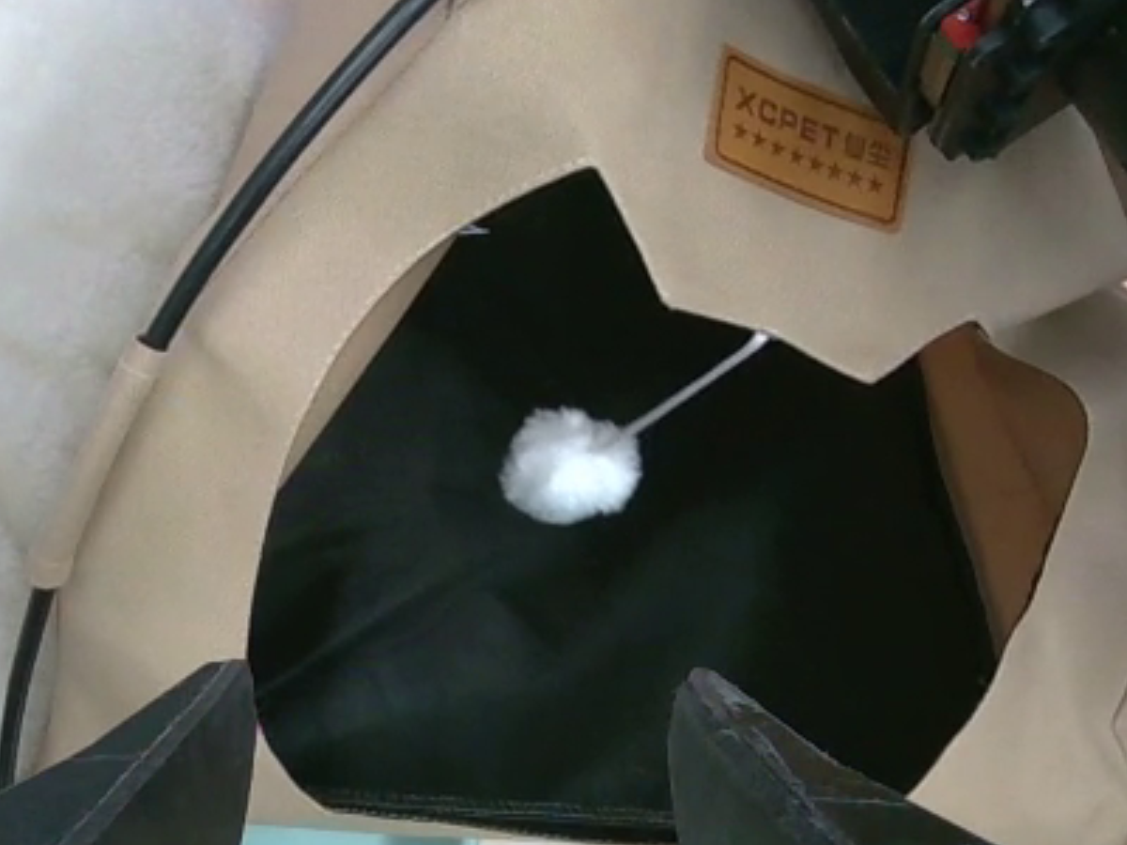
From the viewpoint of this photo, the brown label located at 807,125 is twenty-eight centimetres away.
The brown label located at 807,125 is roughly three centimetres across.
